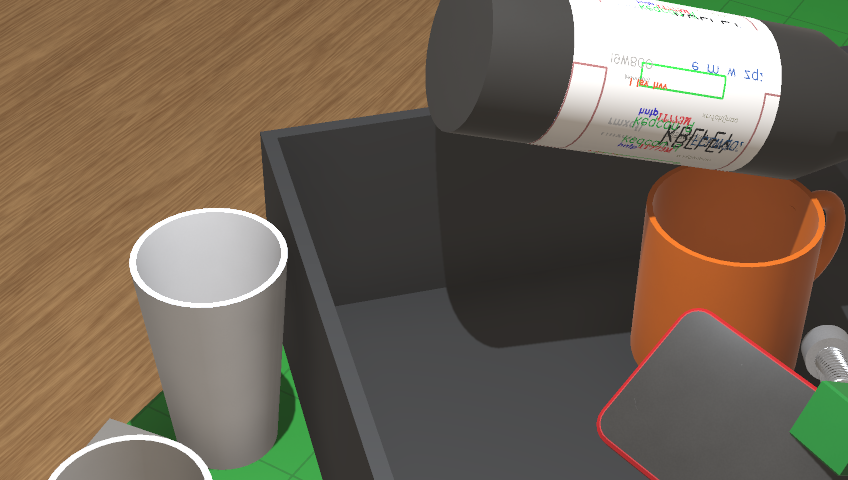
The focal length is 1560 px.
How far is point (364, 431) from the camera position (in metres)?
0.62

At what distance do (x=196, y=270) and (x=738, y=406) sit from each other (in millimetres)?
267

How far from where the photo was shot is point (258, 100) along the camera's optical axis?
2.64m

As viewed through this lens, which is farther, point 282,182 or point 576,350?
point 576,350

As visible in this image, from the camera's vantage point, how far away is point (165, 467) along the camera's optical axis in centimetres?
65.4

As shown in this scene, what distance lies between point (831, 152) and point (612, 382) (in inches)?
6.37

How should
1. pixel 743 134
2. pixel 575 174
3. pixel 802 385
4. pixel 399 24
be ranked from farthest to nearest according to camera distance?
1. pixel 399 24
2. pixel 575 174
3. pixel 743 134
4. pixel 802 385

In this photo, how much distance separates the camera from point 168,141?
2541 mm

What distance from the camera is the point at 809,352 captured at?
0.78m

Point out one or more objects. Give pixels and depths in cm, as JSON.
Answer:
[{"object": "bolt", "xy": [826, 353], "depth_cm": 77.0}]

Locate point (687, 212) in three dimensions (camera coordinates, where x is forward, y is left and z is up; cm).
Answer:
(81.9, -13.9, 1.4)

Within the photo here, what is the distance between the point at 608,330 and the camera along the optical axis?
2.751 ft

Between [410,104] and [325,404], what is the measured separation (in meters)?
1.95

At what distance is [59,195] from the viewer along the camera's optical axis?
7.958 ft

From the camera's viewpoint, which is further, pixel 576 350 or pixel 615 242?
pixel 615 242

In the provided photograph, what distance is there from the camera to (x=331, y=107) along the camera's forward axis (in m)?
2.62

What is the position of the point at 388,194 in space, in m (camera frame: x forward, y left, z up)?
(0.815, 0.019, 0.024)

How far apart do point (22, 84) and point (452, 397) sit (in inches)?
79.97
